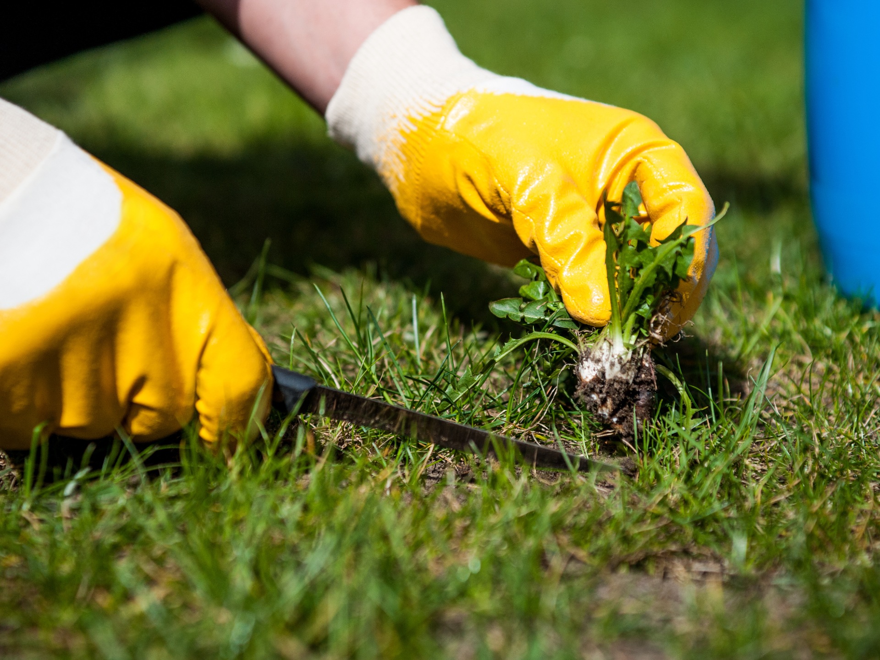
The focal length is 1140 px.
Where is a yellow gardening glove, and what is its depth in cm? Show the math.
Location: (511, 162)
Opposite edges: (345, 75), (715, 265)
Size in pixels = sqrt((715 - 345)^2 + (265 - 75)^2) = 416 px
Real size: about 19.4 cm
Distance = focal length * real size / size in pixels = 1140 * 19.4 / 416 = 53.2 cm
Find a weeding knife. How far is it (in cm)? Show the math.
Location: (412, 421)
Opposite edges: (275, 387), (615, 469)
Size in pixels = sqrt((615 - 275)^2 + (469 - 387)^2) = 350 px
Real size: about 14.8 cm
Distance = focal length * real size / size in pixels = 1140 * 14.8 / 350 = 48.2 cm
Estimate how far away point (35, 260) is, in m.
0.43
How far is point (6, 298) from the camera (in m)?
0.43
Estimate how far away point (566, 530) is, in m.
0.44
